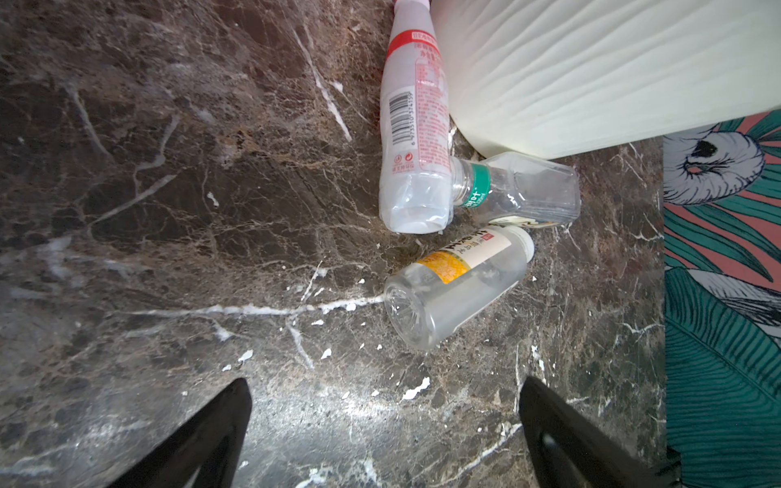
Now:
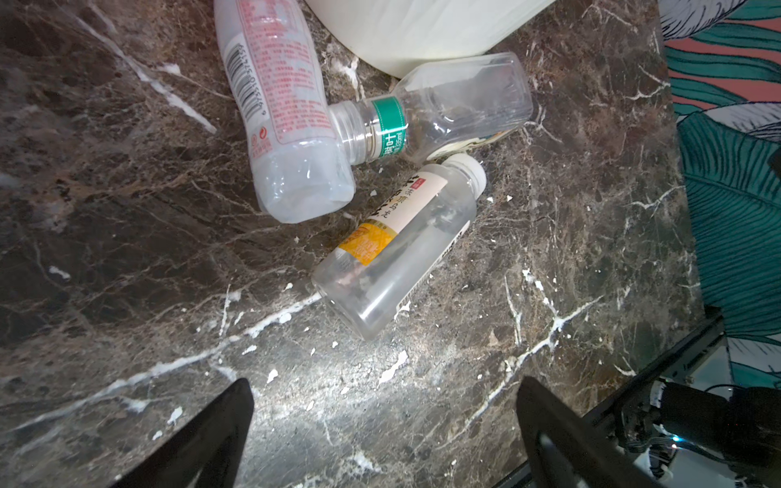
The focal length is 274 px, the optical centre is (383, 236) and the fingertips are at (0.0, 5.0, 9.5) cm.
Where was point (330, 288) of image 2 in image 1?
[409, 293]
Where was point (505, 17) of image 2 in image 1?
[580, 143]
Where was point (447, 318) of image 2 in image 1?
[467, 363]
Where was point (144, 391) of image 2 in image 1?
[232, 323]
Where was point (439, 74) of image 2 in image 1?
[521, 163]
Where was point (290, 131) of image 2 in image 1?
[429, 163]
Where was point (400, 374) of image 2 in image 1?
[420, 398]
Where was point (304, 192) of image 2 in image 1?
[422, 210]
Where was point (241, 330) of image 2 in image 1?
[317, 302]
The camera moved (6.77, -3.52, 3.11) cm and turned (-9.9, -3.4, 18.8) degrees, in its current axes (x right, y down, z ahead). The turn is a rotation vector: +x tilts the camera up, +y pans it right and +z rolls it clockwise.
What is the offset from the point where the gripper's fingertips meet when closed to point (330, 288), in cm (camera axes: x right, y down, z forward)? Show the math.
Match in image 1: (409, 293)
Lens distortion: small
Corrected for the turn = (409, 293) rotated by (9.9, 3.4, -18.8) degrees = (434, 232)
Disparity in x = 434 − 330 = 104 px
Pixels from centre = 434 − 383 = 51 px
Depth = (focal length × move right − pixels from centre × move ahead) ÷ disparity = (274 × 6.77 − 51 × 3.11) ÷ 104 = (1854.98 − 158.61) ÷ 104 = 1696.37 ÷ 104 = 16.3 cm
Right of the camera ≈ -3.1 cm
Down from the camera ≈ 2.9 cm
Offset = (right, down, depth) − fingertips = (-3.1, 2.9, 16.3) − (0.0, 5.0, 9.5) = (-3.1, -2.1, 6.8) cm
Between the fingers? no
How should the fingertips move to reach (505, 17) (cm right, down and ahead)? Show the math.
Match in image 1: (580, 143)
Lens distortion: small
Corrected for the turn = (580, 143) rotated by (9.9, 3.4, -18.8) degrees = (572, 8)
Disparity in x = 572 − 505 = 67 px
Pixels from centre = 572 − 383 = 189 px
Depth = (focal length × move right − pixels from centre × move ahead) ÷ disparity = (274 × 6.77 − 189 × 3.11) ÷ 67 = (1854.98 − 587.79) ÷ 67 = 1267.19 ÷ 67 = 18.9 cm
Right of the camera ≈ 8.4 cm
Down from the camera ≈ -14.2 cm
Offset = (right, down, depth) − fingertips = (8.4, -14.2, 18.9) − (0.0, 5.0, 9.5) = (8.4, -19.2, 9.4) cm
Between the fingers? no
